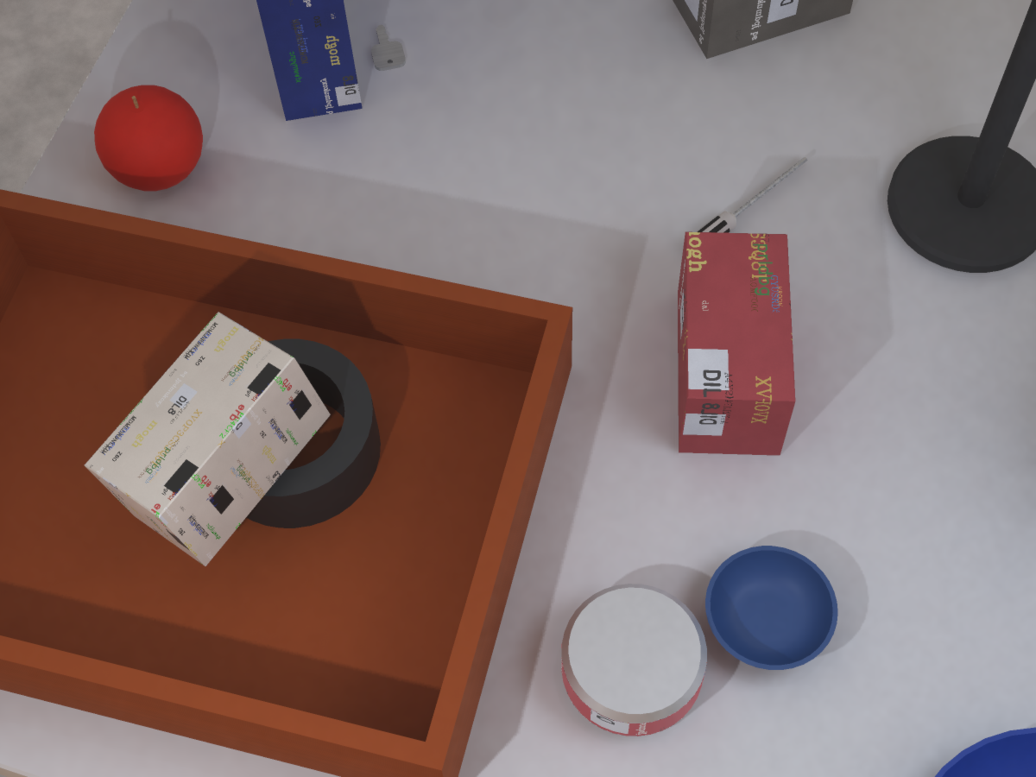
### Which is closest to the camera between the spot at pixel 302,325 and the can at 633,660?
the can at 633,660

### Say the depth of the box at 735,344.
~0.942 meters

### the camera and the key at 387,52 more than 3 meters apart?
no

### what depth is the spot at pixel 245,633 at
~0.934 meters

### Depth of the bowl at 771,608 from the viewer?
~0.933 meters

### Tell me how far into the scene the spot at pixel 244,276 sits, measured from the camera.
~1.004 meters

